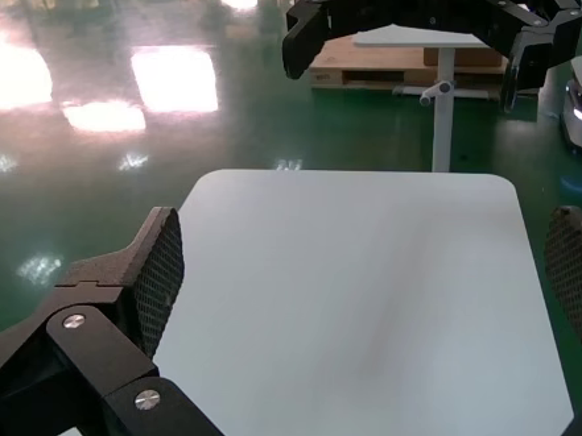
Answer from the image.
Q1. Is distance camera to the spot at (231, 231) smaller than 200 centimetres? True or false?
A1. true

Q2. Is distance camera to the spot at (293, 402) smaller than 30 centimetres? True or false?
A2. false

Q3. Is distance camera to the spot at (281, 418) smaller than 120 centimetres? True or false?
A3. true

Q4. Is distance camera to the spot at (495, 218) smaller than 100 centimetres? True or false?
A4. true

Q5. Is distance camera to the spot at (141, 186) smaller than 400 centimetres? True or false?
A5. true

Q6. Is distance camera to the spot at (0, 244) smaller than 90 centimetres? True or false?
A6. false

